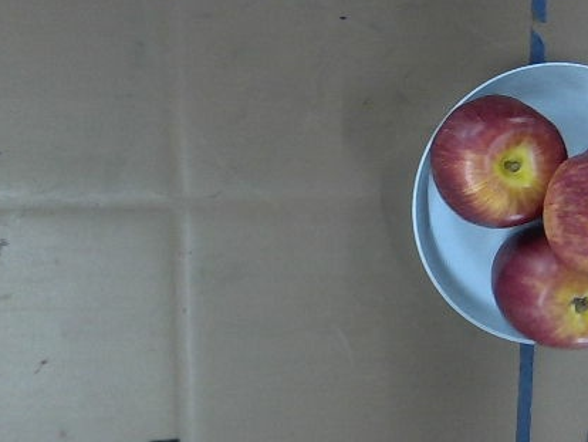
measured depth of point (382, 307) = 17 inches
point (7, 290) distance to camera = 17 inches
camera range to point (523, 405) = 18 inches
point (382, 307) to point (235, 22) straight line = 8 inches
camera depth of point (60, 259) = 17 inches
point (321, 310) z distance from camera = 17 inches
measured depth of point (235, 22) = 16 inches
